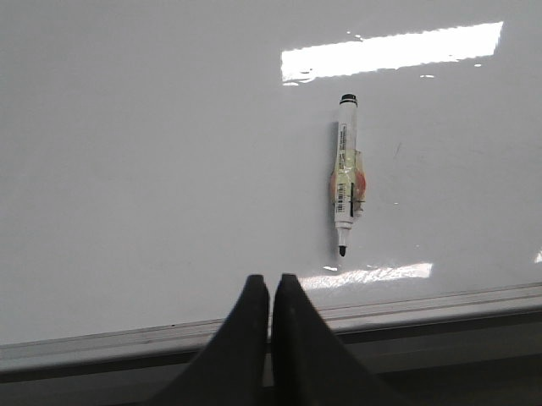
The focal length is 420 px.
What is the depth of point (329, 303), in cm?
33.8
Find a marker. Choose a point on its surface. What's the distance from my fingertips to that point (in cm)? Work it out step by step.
Where the fingertips would meet: pixel (270, 304), depth ≈ 11.6 cm
Marker: pixel (347, 178), depth ≈ 33.2 cm
Ahead = object depth − fingertip depth = 33.2 − 11.6 = 21.6 cm
Right of the fingertips ≈ 6.1 cm
Down from the fingertips ≈ -3.9 cm
Straight-line distance = √(ahead² + right² + down²) = √(21.6² + 6.1² + (-3.9)²) = 22.8 cm
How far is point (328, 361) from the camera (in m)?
0.074
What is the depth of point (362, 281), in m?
0.341
